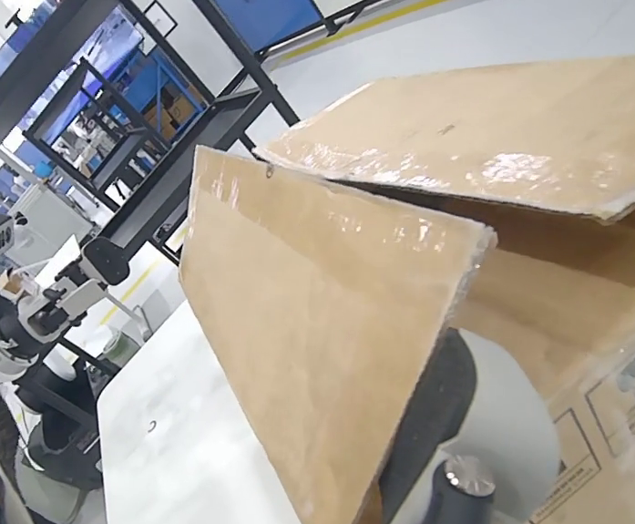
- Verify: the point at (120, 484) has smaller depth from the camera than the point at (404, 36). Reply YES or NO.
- YES
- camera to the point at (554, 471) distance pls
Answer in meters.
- 0.082 m
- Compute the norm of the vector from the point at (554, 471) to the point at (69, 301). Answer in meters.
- 0.459 m
